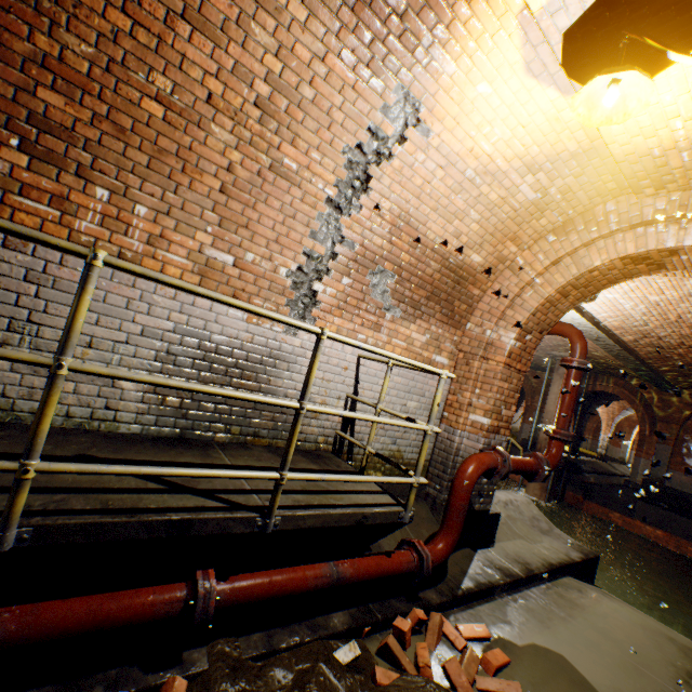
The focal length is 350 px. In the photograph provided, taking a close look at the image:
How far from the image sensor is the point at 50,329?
8.41 ft

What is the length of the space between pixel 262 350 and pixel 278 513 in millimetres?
1684

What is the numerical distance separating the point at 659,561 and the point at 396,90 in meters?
16.9

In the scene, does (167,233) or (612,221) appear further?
(612,221)

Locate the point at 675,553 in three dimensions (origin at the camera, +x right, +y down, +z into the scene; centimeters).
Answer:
(1123, 706, 1180)

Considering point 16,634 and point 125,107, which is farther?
point 125,107

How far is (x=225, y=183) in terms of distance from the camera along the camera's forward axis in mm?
3021

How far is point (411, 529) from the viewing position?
4.36 m

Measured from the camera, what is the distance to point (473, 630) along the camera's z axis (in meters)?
3.10

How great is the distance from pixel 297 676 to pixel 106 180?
12.0 feet

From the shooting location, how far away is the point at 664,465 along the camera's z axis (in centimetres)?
1405

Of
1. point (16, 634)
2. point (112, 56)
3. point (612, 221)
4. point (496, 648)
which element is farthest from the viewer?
point (612, 221)

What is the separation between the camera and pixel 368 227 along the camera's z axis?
3.82 m

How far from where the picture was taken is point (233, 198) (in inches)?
122

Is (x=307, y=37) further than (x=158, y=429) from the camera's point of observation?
No

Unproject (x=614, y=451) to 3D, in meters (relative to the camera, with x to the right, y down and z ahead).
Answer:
(24.79, 9.73, 31.92)

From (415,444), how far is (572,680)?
2.70 m

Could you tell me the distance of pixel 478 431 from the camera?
4895mm

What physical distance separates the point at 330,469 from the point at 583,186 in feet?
13.9

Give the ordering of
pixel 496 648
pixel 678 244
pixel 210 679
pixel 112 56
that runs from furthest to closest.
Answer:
pixel 678 244 > pixel 496 648 > pixel 112 56 > pixel 210 679

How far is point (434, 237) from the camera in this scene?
13.9 feet

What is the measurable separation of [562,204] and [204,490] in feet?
16.0

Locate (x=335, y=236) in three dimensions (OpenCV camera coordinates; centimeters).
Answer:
(-11, -117, 370)
